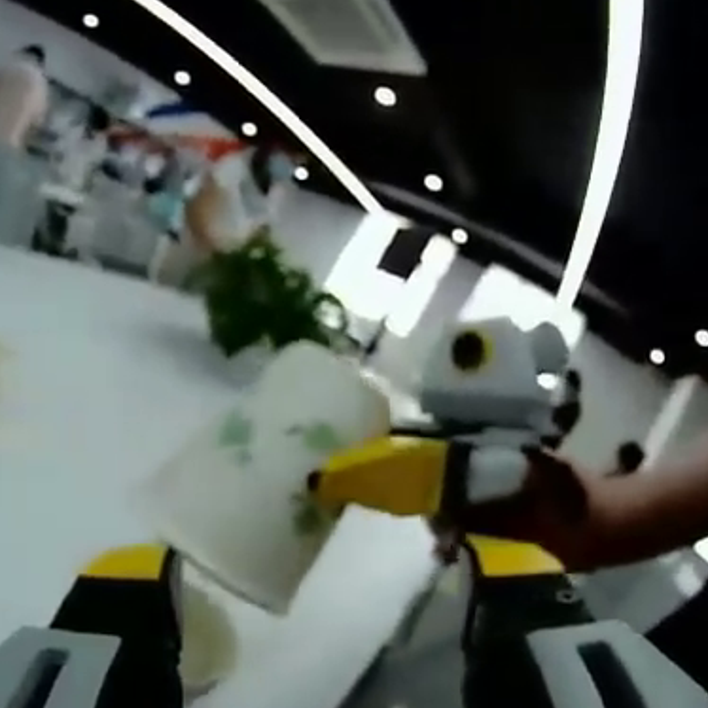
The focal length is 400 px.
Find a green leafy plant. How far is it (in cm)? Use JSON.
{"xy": [265, 292], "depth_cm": 78.9}
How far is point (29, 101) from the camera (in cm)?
142.4
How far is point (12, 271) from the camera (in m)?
0.71
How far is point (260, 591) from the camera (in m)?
0.11
